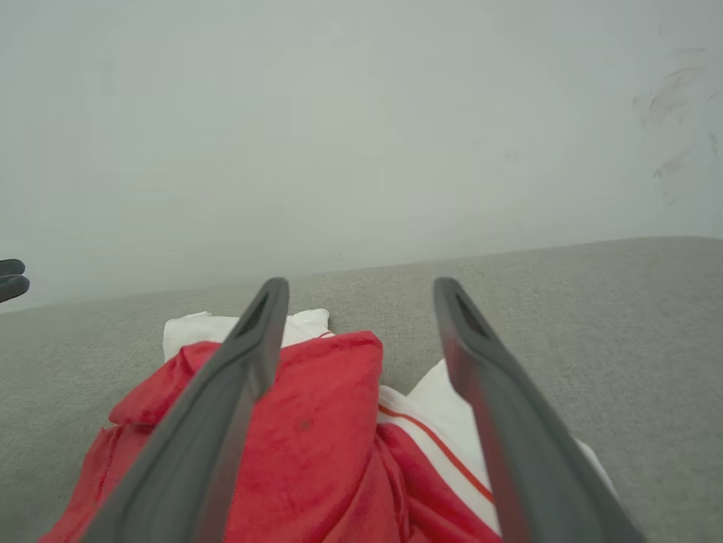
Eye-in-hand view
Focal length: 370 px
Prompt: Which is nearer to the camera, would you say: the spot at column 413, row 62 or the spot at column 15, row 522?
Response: the spot at column 15, row 522

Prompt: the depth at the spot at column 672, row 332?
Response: 25.6 cm

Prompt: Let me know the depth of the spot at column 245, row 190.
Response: 56.2 cm

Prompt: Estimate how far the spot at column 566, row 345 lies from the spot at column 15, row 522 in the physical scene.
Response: 37.2 cm

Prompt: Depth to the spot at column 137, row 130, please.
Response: 53.2 cm

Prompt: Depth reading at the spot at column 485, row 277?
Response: 36.2 cm

